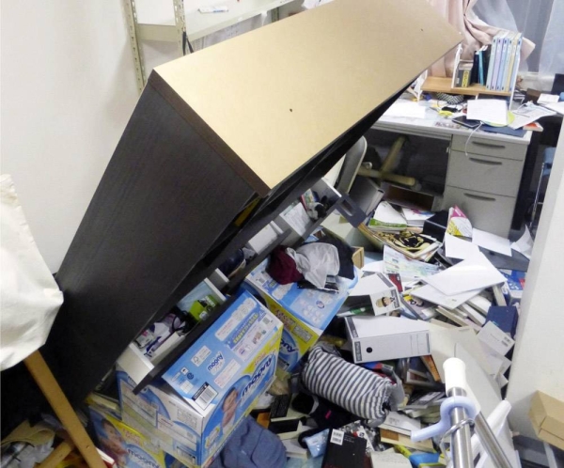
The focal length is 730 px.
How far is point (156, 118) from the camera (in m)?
1.802
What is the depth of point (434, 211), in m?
3.705
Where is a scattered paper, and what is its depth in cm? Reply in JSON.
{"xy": [466, 276], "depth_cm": 327.8}
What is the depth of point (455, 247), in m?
3.449
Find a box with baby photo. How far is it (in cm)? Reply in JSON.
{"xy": [297, 311], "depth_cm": 260.0}
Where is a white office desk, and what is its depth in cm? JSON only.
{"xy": [472, 165], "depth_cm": 352.9}
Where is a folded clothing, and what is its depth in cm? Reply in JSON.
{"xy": [348, 385], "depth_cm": 268.2}
